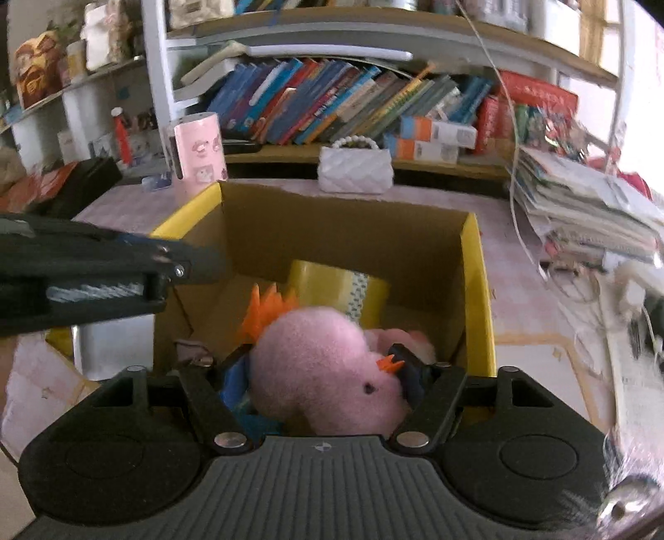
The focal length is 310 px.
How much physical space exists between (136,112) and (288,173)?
645 millimetres

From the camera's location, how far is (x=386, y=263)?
273mm

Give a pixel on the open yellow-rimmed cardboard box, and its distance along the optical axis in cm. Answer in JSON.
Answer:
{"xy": [477, 290], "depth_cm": 16.9}

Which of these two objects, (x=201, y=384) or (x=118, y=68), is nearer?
(x=201, y=384)

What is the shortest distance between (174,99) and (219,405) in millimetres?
673

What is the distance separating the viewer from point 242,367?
0.11 meters

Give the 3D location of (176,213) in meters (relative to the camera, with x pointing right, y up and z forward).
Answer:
(-0.122, 0.053, 0.240)

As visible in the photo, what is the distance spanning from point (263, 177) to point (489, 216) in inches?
17.58

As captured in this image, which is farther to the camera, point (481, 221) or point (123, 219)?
point (123, 219)

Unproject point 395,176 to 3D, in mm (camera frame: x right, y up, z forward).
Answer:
(147, 192, 569)

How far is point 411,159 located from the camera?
54.9cm

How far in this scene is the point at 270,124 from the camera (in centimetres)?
59.7

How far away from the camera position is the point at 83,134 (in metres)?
0.67

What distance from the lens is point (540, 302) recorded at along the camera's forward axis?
0.31 m

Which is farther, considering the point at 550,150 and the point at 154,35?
the point at 550,150

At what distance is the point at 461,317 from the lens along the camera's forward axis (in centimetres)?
19.2

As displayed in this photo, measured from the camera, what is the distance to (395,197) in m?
0.51

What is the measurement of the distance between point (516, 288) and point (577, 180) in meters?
0.20
